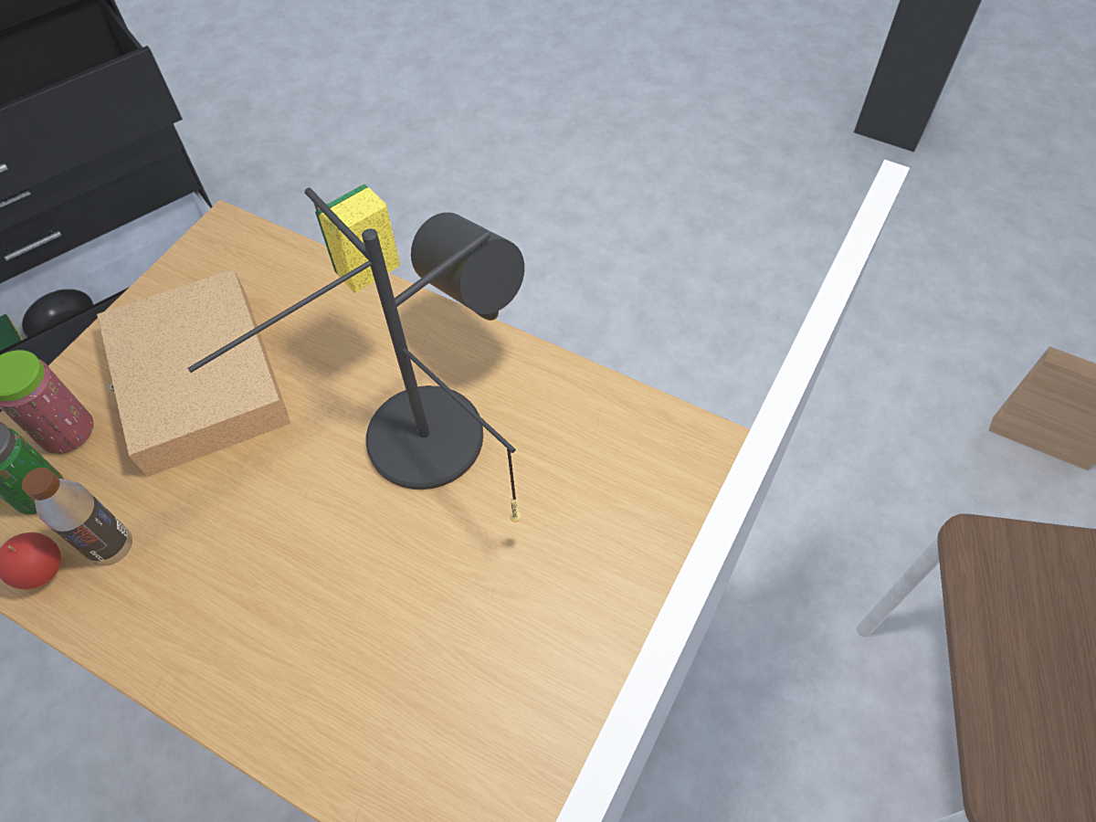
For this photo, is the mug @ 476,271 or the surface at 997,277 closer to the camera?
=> The mug @ 476,271
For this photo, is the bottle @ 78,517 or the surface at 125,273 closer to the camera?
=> The bottle @ 78,517
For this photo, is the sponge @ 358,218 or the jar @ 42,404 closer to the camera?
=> The sponge
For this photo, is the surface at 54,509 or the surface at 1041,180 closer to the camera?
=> The surface at 54,509
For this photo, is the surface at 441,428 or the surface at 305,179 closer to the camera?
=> The surface at 441,428
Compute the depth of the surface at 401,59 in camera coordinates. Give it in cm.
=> About 256.6 centimeters
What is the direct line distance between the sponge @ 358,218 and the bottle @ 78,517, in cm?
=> About 42.5 centimeters
